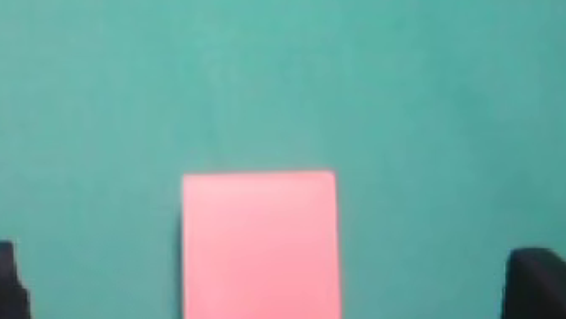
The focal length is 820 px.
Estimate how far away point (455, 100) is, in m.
0.189
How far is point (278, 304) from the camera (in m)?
0.156
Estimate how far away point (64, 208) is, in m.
0.185
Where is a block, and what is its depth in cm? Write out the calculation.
Location: (258, 230)
Edges: (182, 257), (338, 252)
Span in the image = sqrt((338 - 182)^2 + (257 - 252)^2) = 156 px
Physical span: about 3.0 cm
Distance from the camera = focal length * physical span / span in the image = 820 * 3.0 / 156 = 15.8 cm
